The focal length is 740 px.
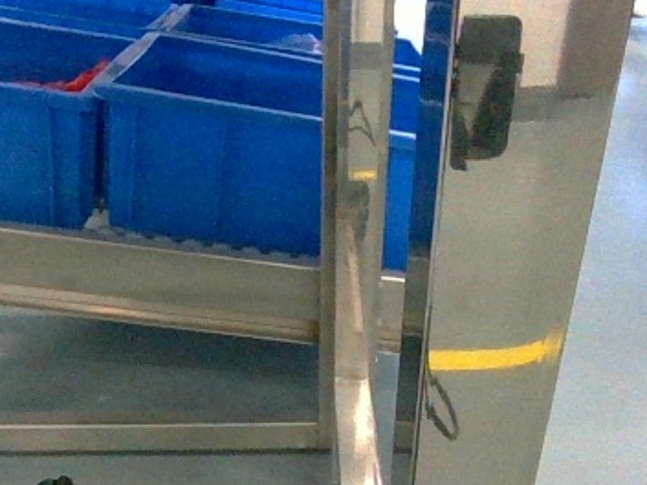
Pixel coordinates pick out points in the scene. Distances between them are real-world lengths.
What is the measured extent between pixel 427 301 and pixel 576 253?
0.037 m

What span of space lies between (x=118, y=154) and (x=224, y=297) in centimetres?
20.5

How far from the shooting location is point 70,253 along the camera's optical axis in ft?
2.784

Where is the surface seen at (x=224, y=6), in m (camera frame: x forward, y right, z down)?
(1.615, -0.211, -0.495)

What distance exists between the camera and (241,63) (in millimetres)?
1132

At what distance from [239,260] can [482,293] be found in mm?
696

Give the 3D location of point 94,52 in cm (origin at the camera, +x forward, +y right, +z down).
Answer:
(110.1, -33.6, -27.6)

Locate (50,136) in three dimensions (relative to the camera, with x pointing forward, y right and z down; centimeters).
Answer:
(82.9, -30.6, -11.7)

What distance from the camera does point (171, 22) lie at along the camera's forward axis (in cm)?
129.1

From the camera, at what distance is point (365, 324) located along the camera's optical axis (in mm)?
764

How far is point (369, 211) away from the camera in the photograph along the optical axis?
739mm

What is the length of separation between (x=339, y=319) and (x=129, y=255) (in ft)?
0.878

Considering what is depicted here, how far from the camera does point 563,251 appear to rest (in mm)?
178

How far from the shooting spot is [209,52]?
112.4 cm

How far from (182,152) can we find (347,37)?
254 mm

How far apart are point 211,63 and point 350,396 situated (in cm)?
59.6

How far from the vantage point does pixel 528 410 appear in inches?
7.97

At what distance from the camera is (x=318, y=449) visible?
958 mm
